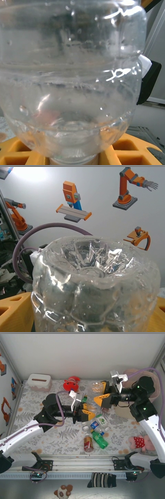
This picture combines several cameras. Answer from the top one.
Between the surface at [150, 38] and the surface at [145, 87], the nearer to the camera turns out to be the surface at [145, 87].
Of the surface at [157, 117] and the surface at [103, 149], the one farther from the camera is the surface at [157, 117].
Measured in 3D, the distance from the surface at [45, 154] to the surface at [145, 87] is thirty-six centimetres.
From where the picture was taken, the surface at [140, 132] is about eighty-eight centimetres away.
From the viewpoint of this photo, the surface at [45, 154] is six centimetres away.
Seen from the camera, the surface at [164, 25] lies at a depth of sixty-eight centimetres.
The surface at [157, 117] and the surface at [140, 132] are sixteen centimetres apart.
